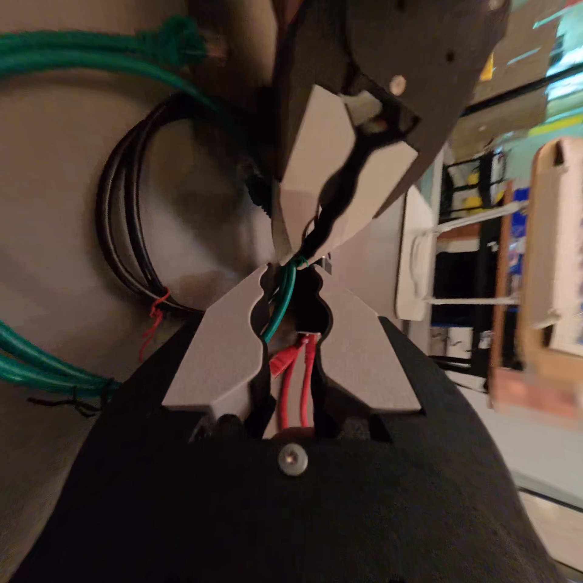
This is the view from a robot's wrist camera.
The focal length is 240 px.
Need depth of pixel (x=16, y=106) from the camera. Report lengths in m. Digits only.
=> 0.095
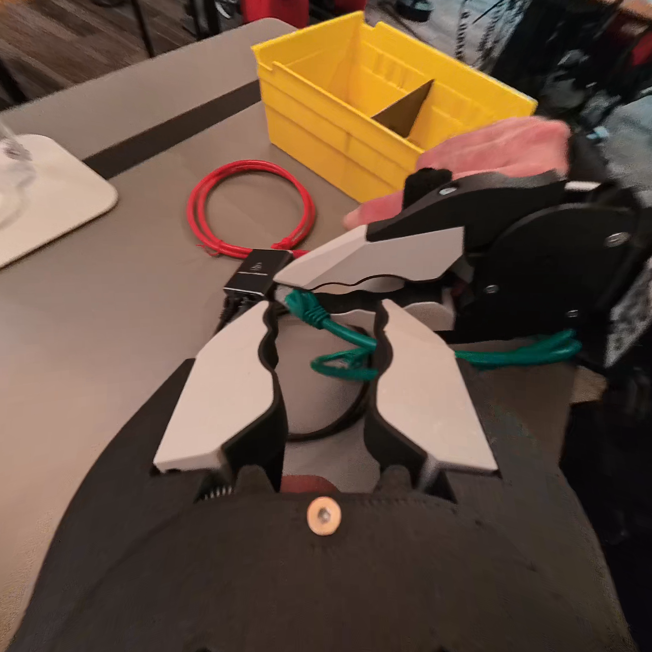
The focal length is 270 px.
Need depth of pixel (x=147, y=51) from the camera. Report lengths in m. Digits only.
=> 1.224
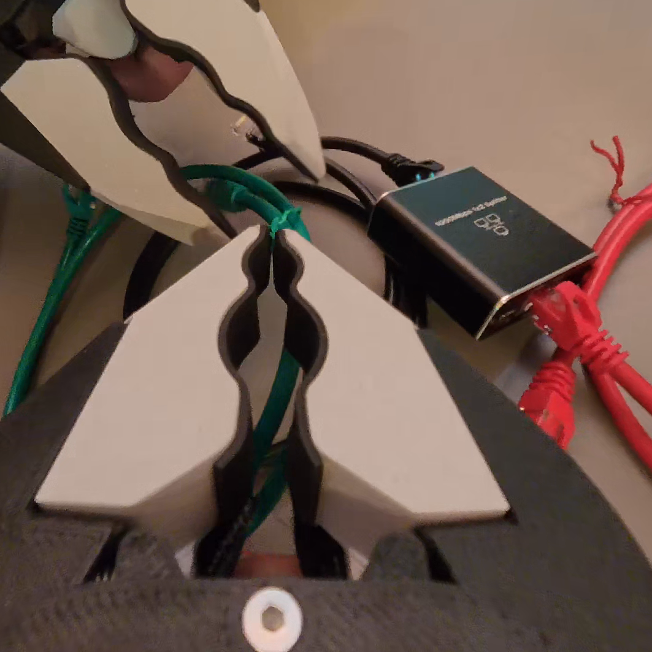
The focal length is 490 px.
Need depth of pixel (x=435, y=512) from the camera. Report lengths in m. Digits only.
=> 0.068
